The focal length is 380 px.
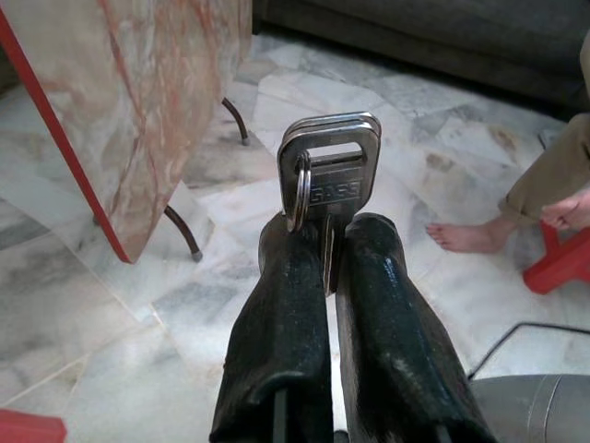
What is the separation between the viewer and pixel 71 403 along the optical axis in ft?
2.344

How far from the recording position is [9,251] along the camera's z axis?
0.883 metres

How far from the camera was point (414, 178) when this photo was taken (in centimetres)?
129.0

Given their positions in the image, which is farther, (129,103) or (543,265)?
(543,265)

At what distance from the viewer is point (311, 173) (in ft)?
0.259

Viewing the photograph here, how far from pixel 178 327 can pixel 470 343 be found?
2.316 feet

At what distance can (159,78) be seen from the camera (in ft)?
2.009

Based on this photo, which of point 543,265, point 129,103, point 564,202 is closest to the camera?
point 129,103

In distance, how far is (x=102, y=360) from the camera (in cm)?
76.9

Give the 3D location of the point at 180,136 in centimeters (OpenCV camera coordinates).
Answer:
(-23.3, -16.3, 74.4)

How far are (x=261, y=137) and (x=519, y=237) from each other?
908 millimetres

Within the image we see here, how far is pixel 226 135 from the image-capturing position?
1.253 m

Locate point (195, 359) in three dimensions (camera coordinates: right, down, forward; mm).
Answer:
(-218, 303, 799)

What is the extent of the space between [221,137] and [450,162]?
82.8 cm

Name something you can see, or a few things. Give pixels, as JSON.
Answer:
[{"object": "ring", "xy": [303, 194]}]

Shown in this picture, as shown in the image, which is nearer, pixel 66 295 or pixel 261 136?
pixel 66 295

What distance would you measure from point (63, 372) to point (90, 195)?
18.29 inches

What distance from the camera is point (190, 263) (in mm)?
937
